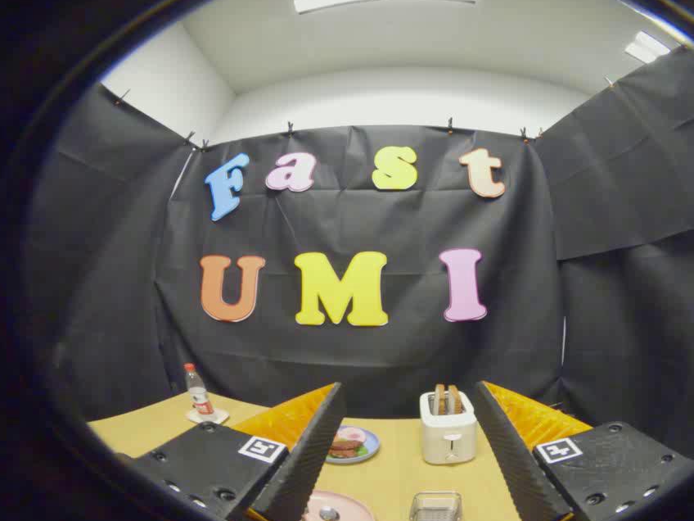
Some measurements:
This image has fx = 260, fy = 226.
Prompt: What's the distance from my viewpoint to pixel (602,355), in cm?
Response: About 49.9 centimetres.

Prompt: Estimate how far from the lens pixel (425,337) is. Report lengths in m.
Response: It's 0.846 metres away.

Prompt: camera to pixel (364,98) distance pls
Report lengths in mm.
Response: The depth is 1231 millimetres.

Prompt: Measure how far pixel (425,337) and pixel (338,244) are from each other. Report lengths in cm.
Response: Just about 49.5 centimetres.

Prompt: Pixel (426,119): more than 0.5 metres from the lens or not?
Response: yes

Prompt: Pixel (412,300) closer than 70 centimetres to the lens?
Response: no

